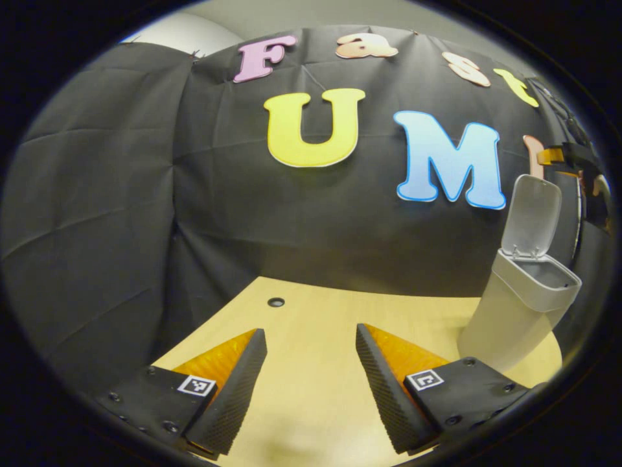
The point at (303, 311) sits 631 millimetres from the camera.
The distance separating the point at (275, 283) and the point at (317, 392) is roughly 532 millimetres.
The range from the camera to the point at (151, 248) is 729 millimetres.
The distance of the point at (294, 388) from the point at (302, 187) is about 653 millimetres.
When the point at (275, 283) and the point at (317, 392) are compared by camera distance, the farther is the point at (275, 283).
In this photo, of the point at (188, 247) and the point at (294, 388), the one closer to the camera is the point at (294, 388).
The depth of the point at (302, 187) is 677 millimetres.
